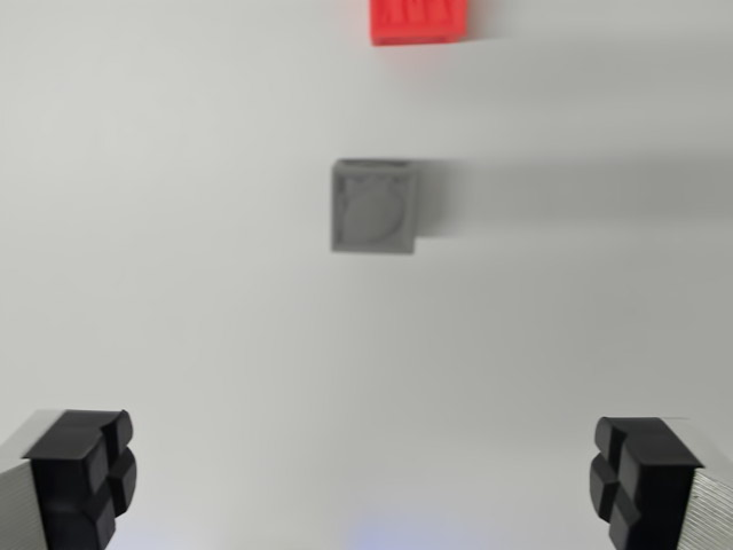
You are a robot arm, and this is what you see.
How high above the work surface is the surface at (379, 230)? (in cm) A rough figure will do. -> Approx. 5 centimeters.
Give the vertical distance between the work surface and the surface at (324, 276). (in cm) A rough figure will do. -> Approx. 0 centimeters.
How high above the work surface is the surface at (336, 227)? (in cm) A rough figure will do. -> Approx. 5 centimeters.
